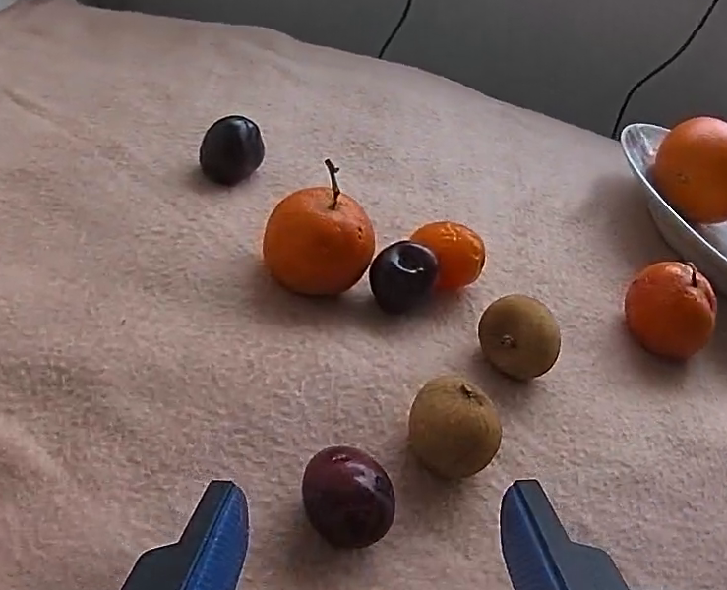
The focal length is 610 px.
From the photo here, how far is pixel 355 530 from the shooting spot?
0.130m

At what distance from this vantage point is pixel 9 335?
0.152 m

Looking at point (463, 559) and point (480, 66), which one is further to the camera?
point (480, 66)

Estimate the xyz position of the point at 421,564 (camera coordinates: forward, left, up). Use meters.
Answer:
(0.138, -0.014, -0.066)

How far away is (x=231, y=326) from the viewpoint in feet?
0.593

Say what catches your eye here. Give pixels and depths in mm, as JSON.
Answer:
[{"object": "stemmed tangerine", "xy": [317, 241], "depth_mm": 189}, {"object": "small kumquat", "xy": [455, 253], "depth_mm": 215}, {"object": "dark red plum", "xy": [346, 497], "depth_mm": 129}]

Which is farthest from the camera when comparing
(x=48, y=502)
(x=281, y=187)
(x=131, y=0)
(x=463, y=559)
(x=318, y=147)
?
(x=131, y=0)

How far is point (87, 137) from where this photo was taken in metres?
0.235

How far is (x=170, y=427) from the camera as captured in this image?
14.8cm

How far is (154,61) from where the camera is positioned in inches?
11.85

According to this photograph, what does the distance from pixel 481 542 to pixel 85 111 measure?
0.242 m

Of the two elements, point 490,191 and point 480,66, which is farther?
point 480,66

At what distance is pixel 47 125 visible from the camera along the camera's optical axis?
0.235 metres

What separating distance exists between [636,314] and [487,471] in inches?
4.31

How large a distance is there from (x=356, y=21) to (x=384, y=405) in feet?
1.361

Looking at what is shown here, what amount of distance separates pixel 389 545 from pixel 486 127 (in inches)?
10.42

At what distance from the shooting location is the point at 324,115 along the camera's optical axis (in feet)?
0.986

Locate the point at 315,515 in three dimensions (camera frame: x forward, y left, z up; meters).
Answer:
(0.131, 0.011, -0.050)
